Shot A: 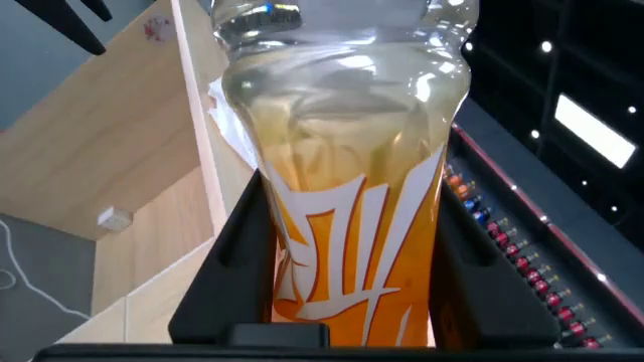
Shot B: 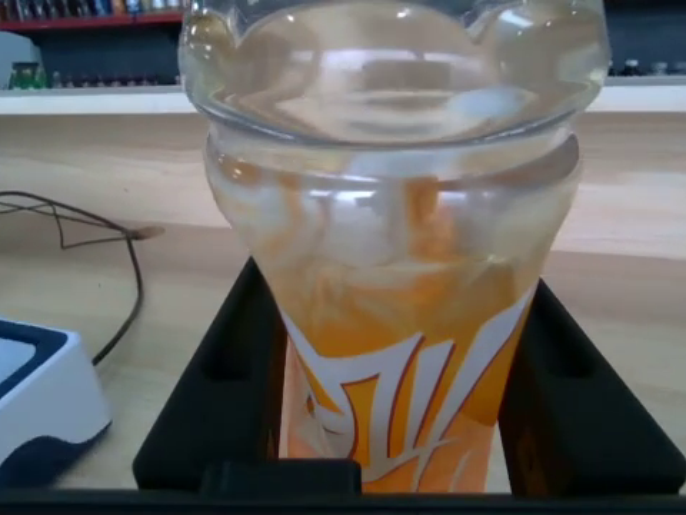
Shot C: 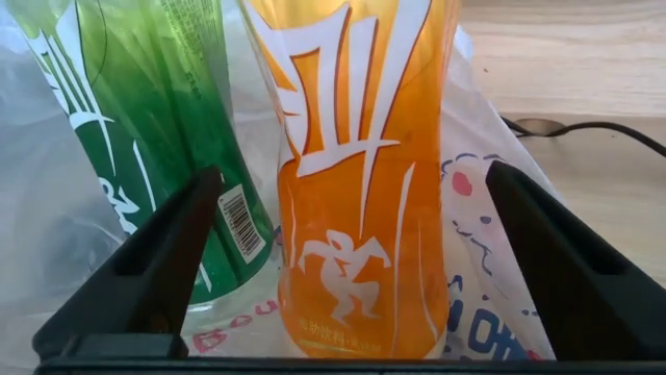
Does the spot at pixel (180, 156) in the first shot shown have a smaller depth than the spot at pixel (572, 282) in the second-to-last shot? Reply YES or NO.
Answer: NO
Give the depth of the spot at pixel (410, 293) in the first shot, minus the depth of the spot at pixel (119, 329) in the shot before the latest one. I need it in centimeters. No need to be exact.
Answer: -31 cm
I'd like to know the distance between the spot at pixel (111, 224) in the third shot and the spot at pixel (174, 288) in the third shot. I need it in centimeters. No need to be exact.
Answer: approximately 15 cm
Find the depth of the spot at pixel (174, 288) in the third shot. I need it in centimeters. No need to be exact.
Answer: approximately 9 cm
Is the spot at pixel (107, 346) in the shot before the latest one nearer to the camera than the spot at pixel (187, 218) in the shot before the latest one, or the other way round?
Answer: the spot at pixel (107, 346) in the shot before the latest one
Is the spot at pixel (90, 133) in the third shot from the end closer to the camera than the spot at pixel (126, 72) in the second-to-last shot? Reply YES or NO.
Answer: YES
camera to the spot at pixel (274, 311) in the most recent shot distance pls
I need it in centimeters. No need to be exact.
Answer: approximately 17 cm
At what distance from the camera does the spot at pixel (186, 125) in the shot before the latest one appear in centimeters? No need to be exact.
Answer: approximately 59 cm
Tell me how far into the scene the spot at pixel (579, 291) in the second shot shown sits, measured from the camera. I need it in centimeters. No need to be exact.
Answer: approximately 43 cm
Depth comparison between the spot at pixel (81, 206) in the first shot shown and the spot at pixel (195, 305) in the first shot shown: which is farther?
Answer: the spot at pixel (81, 206) in the first shot shown
